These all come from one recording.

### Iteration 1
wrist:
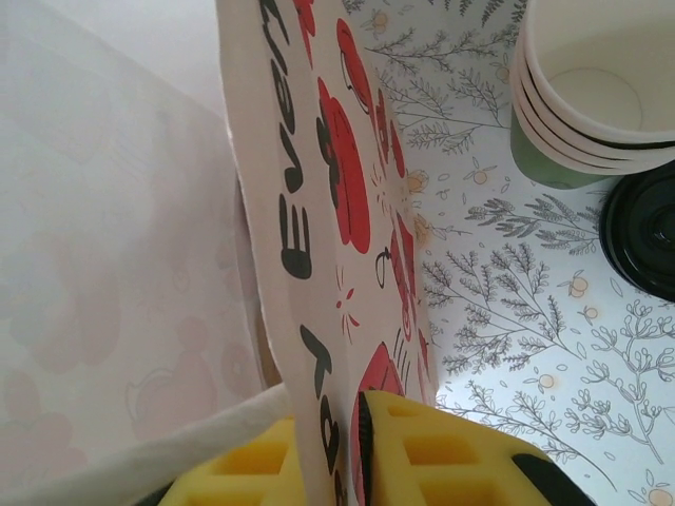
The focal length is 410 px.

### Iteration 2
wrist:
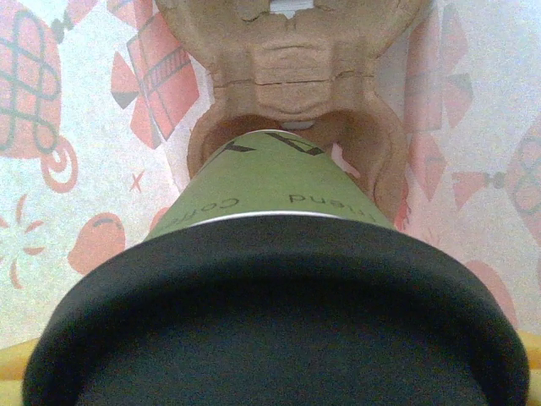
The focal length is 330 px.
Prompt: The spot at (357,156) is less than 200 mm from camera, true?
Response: Yes.

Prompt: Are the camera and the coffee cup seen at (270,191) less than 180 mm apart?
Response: Yes.

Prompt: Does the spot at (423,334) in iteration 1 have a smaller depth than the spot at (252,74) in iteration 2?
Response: No.

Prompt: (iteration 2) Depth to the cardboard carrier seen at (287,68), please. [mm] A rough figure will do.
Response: 142 mm.

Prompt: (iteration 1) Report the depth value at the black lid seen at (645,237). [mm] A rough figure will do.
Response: 250 mm.

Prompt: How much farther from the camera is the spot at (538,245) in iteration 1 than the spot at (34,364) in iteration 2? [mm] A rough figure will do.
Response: 220 mm.

